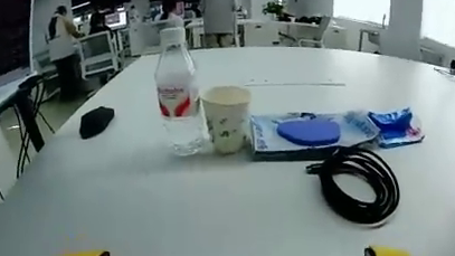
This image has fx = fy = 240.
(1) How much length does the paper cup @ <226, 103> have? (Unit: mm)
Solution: Approximately 96 millimetres
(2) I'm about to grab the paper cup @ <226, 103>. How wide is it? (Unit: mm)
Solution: Approximately 55 millimetres
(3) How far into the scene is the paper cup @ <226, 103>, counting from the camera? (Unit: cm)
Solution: Approximately 31.1 centimetres
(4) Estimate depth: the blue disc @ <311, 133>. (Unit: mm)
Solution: Approximately 354 millimetres
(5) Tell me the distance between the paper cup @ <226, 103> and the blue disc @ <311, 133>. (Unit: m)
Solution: Approximately 0.142 metres
